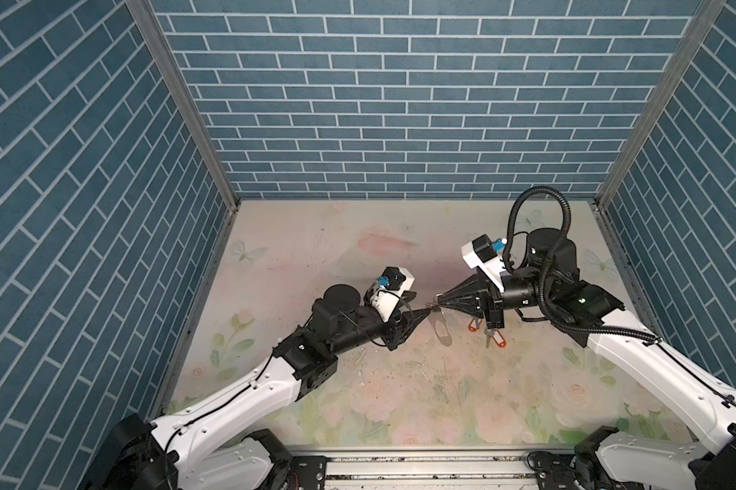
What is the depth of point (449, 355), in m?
0.915
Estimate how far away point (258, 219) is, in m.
1.199
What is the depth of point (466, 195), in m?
1.271
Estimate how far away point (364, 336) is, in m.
0.652
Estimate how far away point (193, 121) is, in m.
1.015
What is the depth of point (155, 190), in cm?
88.5
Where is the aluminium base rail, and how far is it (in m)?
(503, 473), 0.769 m
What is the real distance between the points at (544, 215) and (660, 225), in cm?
30.8
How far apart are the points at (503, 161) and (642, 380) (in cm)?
77.2
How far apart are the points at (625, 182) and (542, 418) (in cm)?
74.8
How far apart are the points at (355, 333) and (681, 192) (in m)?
0.834
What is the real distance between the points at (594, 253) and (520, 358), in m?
0.415
